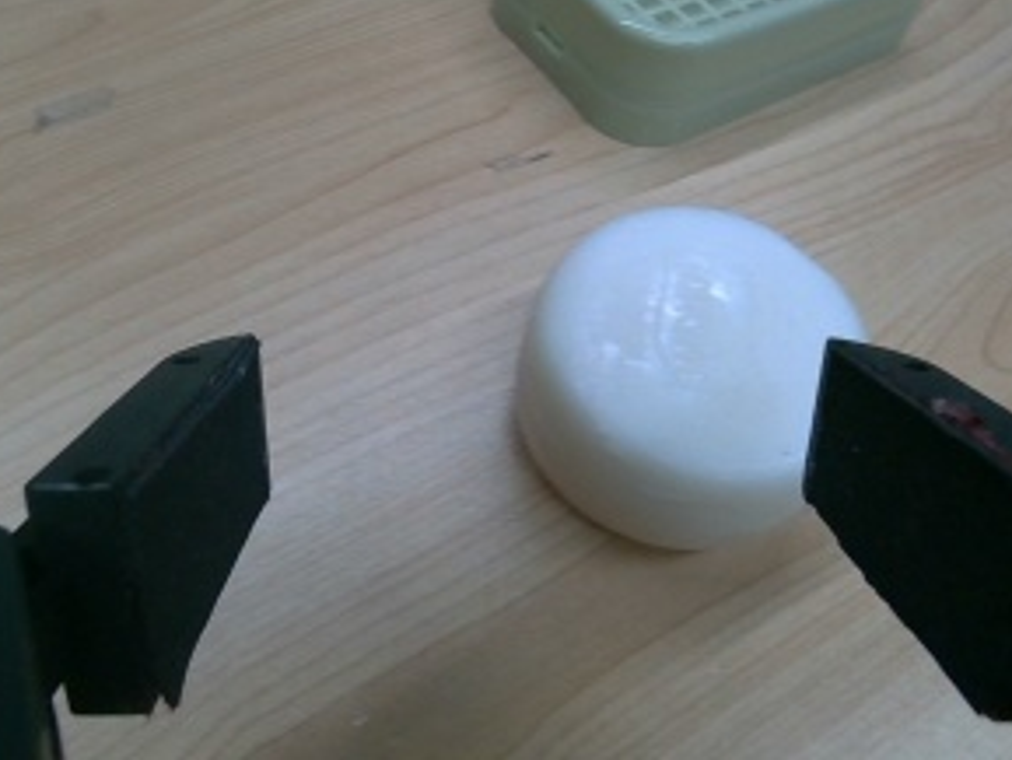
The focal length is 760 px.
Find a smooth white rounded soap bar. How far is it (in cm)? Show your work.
Position in the image: (691, 313)
Edges: (623, 530), (738, 218)
Apparent size = sqrt((738 - 623)**2 + (530 - 218)**2) = 333 px
Actual size ~ 6.6 cm
Distance from the camera = focal length * actual size / apparent size = 760 * 6.6 / 333 = 15.1 cm
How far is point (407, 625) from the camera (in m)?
0.144
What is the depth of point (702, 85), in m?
0.205
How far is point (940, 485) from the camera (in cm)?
7.4
